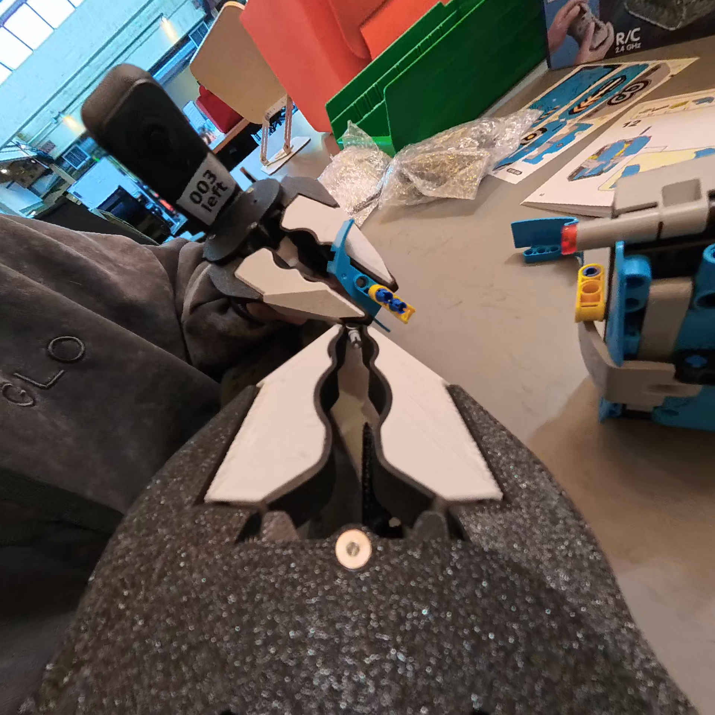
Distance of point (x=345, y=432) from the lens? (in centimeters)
22.6 cm
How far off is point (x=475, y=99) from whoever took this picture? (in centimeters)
39.7 cm
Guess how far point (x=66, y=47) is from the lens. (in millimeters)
4028 mm
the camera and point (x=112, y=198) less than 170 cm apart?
no
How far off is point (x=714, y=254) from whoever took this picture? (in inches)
2.8 in
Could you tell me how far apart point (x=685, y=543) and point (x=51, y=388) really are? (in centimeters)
38.3 cm
